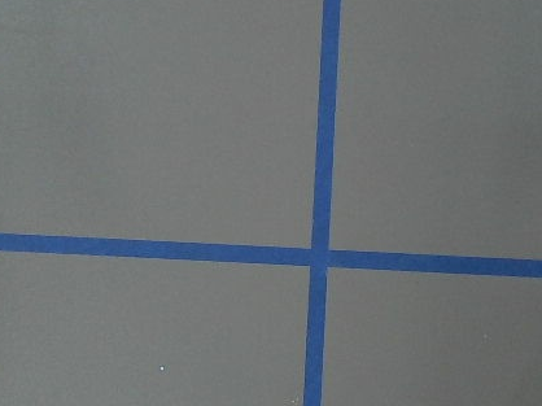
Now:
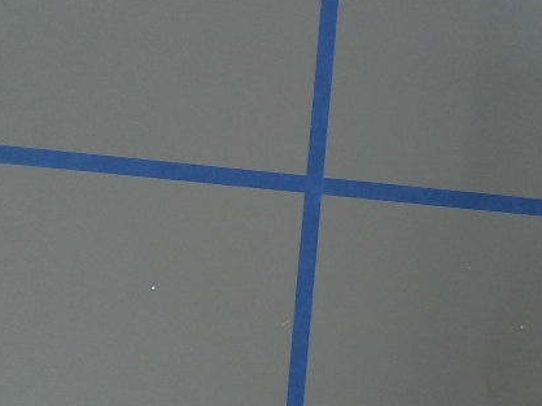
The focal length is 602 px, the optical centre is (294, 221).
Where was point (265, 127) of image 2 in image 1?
[267, 202]
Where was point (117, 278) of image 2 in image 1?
[128, 359]
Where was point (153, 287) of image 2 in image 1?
[164, 367]
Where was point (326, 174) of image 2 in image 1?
[331, 246]
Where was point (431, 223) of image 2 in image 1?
[442, 292]
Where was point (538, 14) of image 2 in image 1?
out of view
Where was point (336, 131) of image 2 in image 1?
[340, 202]
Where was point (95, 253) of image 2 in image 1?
[106, 335]
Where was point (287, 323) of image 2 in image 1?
[298, 400]
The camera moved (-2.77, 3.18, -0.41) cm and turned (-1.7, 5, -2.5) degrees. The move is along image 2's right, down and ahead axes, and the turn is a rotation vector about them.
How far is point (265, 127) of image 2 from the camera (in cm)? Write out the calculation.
Match in image 1: (267, 202)
Lens distortion: small
With the camera's turn undone = (267, 202) rotated by (1.7, -5, 2.5) degrees = (215, 182)
Parallax in y = 182 - 127 = 55 px
Pixels from centre = 182 - 221 = -39 px
Depth = (focal length · move down - pixels from centre · move ahead) / parallax = (602 · 3.18 - (-39) · (-0.41)) / 55 = (1914.36 - 15.99) / 55 = 1898.37 / 55 = 34.5 cm
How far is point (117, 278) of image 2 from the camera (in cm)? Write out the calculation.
Match in image 1: (128, 359)
Lens distortion: small
With the camera's turn undone = (128, 359) rotated by (1.7, -5, 2.5) degrees = (65, 335)
Parallax in y = 335 - 278 = 57 px
Pixels from centre = 335 - 221 = 114 px
Depth = (focal length · move down - pixels from centre · move ahead) / parallax = (602 · 3.18 - 114 · (-0.41)) / 57 = (1914.36 - (-46.74)) / 57 = 1961.1 / 57 = 34.4 cm
